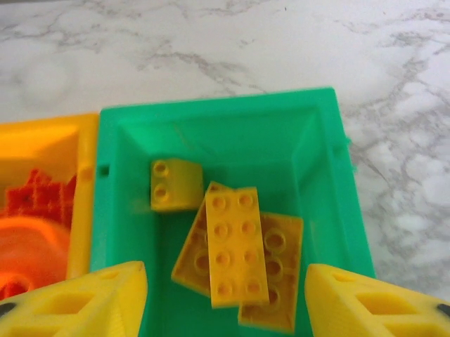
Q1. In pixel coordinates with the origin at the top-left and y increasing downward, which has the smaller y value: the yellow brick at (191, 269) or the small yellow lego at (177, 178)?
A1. the small yellow lego

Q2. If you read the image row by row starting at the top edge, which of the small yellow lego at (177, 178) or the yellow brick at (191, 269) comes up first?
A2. the small yellow lego

